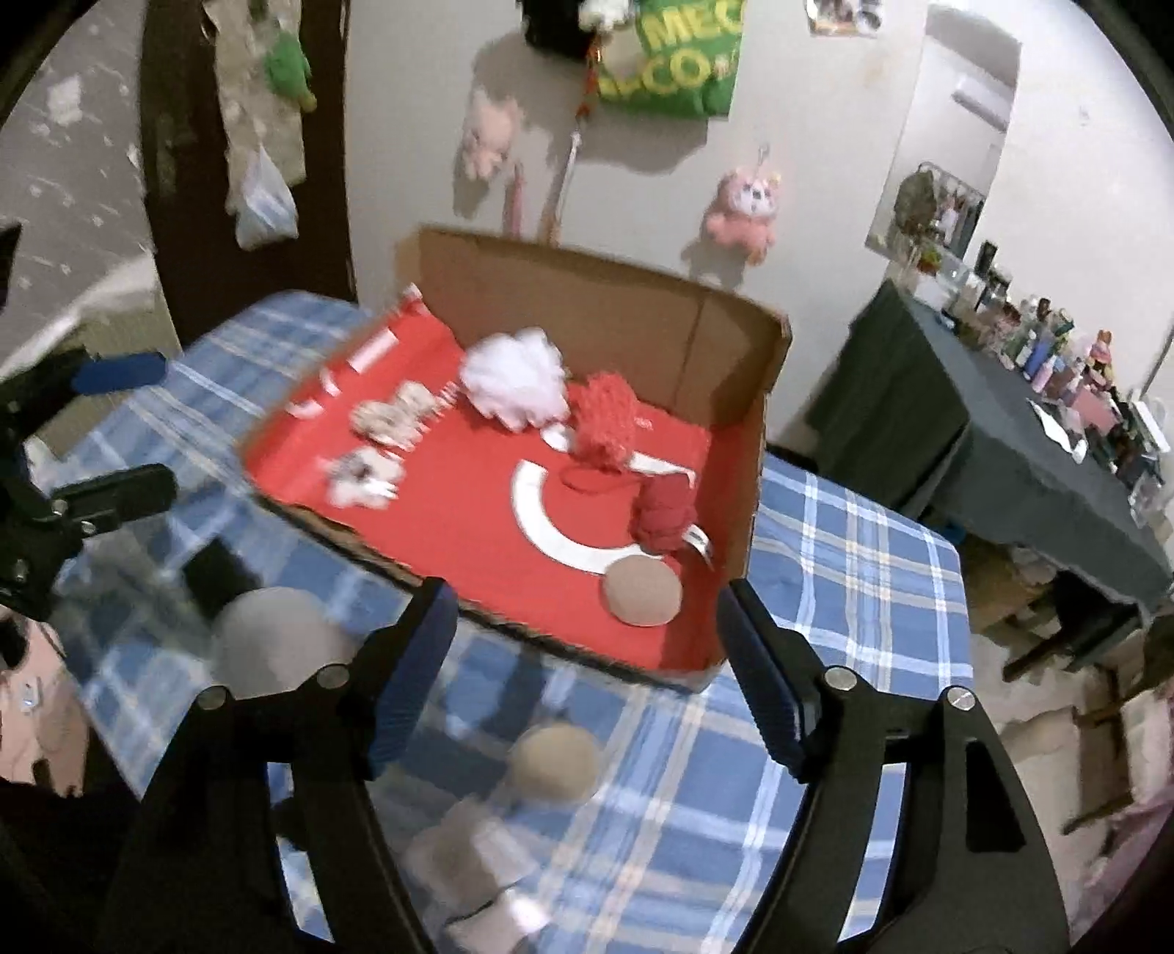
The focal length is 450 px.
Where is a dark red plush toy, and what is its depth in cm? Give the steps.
Position in the image: (662, 514)
Edge pixels: (633, 513), (695, 513)
Size in pixels = 695 - 633 = 62 px
True size: about 4.6 cm
Distance = focal length * true size / size in pixels = 450 * 4.6 / 62 = 33.4 cm
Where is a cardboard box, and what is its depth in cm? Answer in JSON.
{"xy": [698, 352], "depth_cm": 37.8}
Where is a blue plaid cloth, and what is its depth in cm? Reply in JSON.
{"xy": [703, 839], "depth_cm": 18.7}
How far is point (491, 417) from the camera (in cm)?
40.0
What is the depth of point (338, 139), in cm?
114.5
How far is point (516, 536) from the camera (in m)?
0.320
